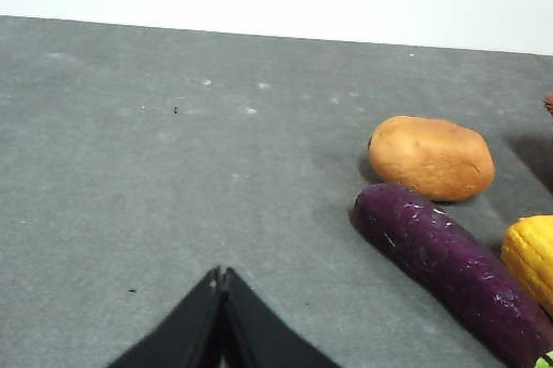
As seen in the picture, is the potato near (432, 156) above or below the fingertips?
Above.
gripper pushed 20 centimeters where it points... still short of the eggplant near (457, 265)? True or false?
False.
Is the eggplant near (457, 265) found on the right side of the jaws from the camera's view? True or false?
True.
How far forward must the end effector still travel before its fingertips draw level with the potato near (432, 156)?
22.4 centimeters.
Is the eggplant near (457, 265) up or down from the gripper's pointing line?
Down.
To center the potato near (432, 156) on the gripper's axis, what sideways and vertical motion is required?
Right by 15.1 centimeters / down by 3.3 centimeters.
